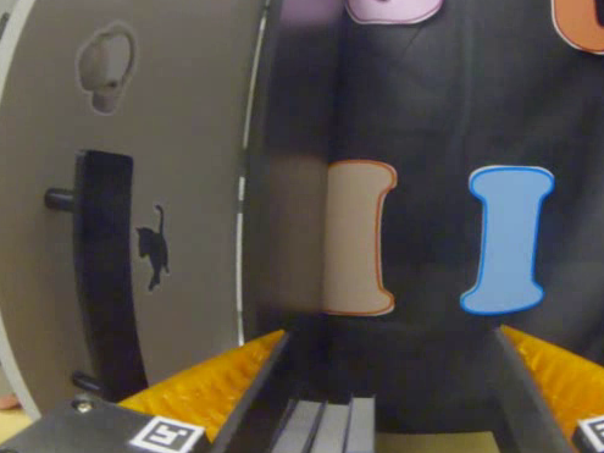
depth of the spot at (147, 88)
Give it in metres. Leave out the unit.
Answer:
0.211
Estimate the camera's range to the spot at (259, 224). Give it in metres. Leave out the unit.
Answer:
0.370
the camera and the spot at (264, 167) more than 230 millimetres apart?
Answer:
Yes.
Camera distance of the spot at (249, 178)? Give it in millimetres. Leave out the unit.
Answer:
364
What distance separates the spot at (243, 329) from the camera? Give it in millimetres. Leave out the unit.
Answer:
377
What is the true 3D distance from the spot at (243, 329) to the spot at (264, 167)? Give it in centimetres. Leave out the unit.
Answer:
18.0
